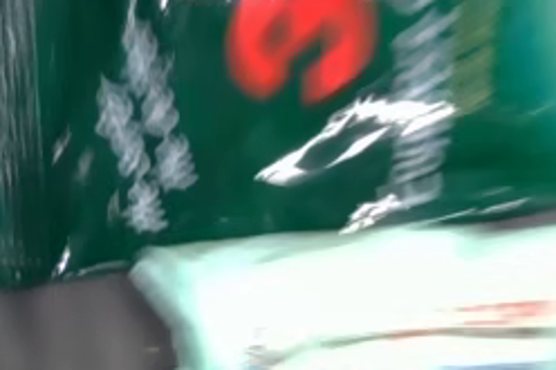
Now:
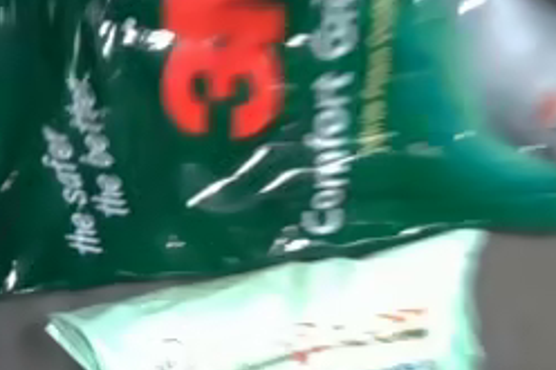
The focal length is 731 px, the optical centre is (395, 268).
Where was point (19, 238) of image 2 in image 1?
[72, 212]
